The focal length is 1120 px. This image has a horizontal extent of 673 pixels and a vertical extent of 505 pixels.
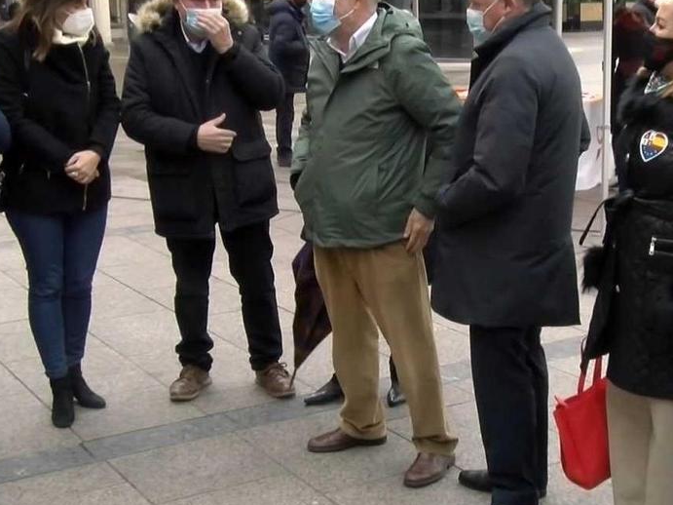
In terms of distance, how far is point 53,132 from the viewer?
4421 mm

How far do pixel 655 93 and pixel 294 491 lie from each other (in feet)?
6.23

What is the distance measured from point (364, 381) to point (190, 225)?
3.32 feet

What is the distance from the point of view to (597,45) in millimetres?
32863

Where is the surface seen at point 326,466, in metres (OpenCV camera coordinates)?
(-0.04, 0.80, 4.22)

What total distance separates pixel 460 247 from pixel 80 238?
1.78 metres

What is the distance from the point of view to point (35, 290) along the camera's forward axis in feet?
14.9

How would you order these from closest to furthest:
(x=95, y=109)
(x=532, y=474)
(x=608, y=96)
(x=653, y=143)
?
(x=653, y=143), (x=532, y=474), (x=95, y=109), (x=608, y=96)

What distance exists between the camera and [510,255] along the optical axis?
3.43 meters

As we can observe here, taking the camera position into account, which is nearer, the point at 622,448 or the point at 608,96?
the point at 622,448

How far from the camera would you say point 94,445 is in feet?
14.6

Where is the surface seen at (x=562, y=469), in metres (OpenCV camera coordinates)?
(0.78, 0.74, 3.86)

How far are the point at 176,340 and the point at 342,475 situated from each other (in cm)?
189

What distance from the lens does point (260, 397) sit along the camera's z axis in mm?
4949

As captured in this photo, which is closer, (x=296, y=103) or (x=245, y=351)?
(x=245, y=351)

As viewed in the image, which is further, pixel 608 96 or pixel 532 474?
pixel 608 96

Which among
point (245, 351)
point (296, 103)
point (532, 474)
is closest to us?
point (532, 474)

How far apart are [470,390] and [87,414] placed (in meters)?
1.67

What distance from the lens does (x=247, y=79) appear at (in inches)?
180

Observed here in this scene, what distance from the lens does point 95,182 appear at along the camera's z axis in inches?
179

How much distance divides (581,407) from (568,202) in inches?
24.8

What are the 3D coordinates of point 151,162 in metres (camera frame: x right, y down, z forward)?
(-0.78, -0.38, 4.70)

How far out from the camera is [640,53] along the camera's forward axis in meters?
8.85
